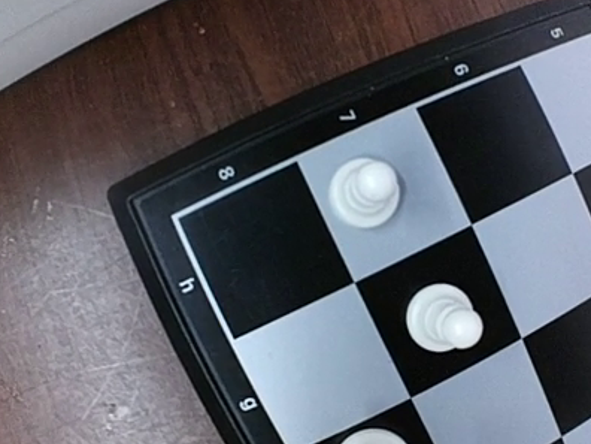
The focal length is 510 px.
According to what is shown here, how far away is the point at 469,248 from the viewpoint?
0.116 m

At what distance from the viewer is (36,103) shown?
0.139m

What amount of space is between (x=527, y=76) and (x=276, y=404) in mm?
104

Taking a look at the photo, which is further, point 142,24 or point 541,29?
point 142,24

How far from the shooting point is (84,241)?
137 mm

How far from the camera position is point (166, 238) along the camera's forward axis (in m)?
0.119

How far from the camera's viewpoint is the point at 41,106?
0.456 ft

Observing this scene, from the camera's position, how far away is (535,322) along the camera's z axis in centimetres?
11.5

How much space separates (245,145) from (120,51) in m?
0.055

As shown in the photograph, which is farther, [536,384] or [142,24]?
[142,24]

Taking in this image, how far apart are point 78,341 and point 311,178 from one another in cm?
8.2

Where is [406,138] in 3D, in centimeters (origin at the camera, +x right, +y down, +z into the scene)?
(2.6, -2.0, 11.8)

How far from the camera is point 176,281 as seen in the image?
0.389 ft

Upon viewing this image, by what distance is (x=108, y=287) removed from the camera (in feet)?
0.445

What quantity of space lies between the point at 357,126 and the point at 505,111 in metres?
0.038

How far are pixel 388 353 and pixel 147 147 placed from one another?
0.277ft

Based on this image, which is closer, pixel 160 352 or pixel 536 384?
pixel 536 384

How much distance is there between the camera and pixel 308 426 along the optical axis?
116mm

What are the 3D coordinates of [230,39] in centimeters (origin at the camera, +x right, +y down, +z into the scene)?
(-1.9, -5.1, 13.7)

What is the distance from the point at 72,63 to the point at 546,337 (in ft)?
0.505

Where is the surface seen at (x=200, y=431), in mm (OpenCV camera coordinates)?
(-28, 58, 133)
